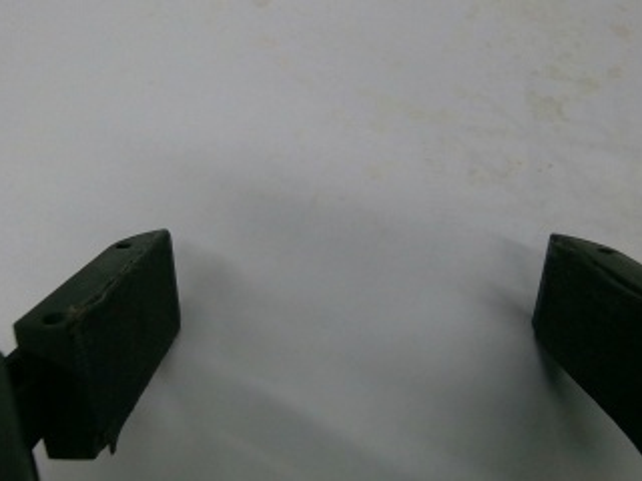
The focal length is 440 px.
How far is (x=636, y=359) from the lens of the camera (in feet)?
0.211

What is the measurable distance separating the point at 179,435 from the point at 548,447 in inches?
3.03

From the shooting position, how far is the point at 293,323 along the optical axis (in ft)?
0.331

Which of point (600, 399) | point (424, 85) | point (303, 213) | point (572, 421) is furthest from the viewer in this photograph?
point (424, 85)

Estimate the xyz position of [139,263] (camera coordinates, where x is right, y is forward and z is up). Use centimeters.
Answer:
(-3.2, 7.6, -0.4)

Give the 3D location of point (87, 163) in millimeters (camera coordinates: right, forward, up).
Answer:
(-65, 120, 21)

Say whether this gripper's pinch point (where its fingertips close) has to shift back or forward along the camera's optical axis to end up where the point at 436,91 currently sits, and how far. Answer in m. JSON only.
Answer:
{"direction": "forward", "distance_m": 0.021}

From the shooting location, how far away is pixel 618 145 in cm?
12.6

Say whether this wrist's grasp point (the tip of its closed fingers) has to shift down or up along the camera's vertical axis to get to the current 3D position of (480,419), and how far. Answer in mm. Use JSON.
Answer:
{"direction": "down", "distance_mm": 30}

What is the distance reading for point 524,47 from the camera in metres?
0.144

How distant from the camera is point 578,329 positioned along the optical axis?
0.077 m

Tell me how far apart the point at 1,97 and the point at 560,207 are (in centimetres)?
16.4

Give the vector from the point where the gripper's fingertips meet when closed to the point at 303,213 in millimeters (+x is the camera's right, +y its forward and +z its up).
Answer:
(-13, 2, 16)

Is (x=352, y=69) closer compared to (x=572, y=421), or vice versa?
(x=572, y=421)

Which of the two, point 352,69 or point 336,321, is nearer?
point 336,321

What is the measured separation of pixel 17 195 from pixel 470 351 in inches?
4.79

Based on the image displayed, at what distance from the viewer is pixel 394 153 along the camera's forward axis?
0.123m

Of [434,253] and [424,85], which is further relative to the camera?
[424,85]

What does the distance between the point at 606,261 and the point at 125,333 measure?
0.081 metres

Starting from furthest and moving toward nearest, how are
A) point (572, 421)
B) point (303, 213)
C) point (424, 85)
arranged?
1. point (424, 85)
2. point (303, 213)
3. point (572, 421)

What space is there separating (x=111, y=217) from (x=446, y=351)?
0.293 feet

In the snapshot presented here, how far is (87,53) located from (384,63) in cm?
9.5

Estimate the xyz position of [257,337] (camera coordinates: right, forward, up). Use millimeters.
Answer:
(-14, 99, -22)

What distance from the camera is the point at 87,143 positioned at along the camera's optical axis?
0.122 m

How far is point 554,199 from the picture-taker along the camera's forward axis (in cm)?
11.7

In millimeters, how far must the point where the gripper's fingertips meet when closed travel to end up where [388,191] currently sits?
24

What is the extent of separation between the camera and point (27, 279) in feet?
0.342
